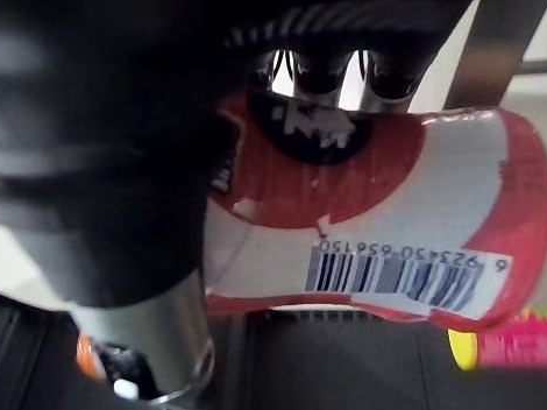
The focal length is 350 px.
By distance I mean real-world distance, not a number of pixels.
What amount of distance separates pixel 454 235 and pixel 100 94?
8.1 cm

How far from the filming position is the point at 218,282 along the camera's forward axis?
8.8 cm

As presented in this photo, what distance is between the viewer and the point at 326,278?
9.2cm

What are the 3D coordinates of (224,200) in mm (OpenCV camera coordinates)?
(-12, -1, 84)

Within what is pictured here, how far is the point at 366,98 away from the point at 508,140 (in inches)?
2.08

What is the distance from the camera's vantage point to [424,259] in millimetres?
89

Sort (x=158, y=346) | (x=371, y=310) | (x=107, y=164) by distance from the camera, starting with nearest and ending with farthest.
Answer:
(x=107, y=164)
(x=158, y=346)
(x=371, y=310)

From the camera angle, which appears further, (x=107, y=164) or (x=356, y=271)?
(x=356, y=271)

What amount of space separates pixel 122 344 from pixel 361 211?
62 millimetres

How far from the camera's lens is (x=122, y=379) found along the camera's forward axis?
74 mm

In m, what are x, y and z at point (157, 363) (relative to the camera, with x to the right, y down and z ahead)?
(-0.025, 0.034, 0.073)

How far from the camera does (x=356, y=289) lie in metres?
0.093

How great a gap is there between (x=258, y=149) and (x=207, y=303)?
1.64 inches

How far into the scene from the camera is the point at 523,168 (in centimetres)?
8.8

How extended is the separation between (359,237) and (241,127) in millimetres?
40

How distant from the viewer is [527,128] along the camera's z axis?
0.091m

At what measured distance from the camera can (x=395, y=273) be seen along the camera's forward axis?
9.1 cm

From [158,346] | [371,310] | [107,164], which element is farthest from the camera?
[371,310]

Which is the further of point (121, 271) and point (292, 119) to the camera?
point (292, 119)

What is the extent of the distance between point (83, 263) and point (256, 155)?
0.047 metres

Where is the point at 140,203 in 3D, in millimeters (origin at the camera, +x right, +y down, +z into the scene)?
(-21, 0, 54)

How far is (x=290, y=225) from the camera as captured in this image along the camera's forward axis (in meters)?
0.087

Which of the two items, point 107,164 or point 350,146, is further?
point 350,146
